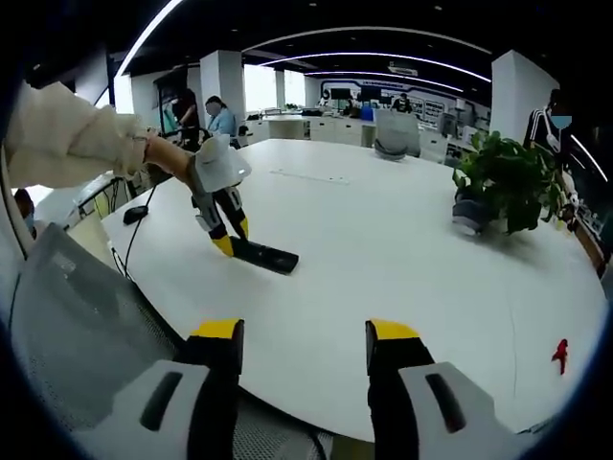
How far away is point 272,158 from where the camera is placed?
0.889 metres

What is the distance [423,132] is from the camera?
2.028 meters

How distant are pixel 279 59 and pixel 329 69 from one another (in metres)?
1.661

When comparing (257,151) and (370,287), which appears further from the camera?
(257,151)

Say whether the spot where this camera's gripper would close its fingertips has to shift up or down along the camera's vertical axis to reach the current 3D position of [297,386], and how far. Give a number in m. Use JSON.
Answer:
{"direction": "down", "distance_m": 0.121}

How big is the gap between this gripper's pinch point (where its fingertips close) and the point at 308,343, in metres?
0.131

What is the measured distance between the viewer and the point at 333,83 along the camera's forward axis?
4.951 metres

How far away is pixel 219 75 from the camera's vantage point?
2988mm

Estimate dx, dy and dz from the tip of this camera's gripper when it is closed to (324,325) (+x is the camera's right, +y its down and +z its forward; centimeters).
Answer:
(1.4, 7.1, 11.9)

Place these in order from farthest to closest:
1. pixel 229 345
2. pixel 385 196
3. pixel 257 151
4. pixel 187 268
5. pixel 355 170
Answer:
pixel 257 151
pixel 355 170
pixel 385 196
pixel 187 268
pixel 229 345

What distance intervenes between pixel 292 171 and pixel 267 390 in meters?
0.684

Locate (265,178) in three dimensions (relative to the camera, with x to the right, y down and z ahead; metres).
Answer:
(-0.135, -0.179, 0.674)

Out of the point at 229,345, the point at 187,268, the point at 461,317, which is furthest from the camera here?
the point at 187,268

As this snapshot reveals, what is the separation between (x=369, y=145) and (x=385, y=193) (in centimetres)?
251.6

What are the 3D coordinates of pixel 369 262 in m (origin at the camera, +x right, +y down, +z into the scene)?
(0.113, 0.055, 0.339)

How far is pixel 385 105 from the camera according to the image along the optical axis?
443.4 centimetres

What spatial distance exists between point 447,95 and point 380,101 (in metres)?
2.122

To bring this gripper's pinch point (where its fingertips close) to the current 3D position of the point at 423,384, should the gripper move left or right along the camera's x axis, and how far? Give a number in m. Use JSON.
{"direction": "right", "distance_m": 0.031}

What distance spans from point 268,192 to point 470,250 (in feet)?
1.839

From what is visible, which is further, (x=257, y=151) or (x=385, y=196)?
(x=257, y=151)

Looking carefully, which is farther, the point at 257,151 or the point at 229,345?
the point at 257,151

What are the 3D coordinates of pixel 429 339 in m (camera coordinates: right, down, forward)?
(0.171, 0.149, 0.207)

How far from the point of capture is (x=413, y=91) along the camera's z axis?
4.085m

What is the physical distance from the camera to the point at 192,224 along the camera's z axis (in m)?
0.452

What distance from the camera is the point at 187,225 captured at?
0.450m

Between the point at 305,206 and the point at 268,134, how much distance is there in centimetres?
310.8

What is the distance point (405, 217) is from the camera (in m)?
0.457
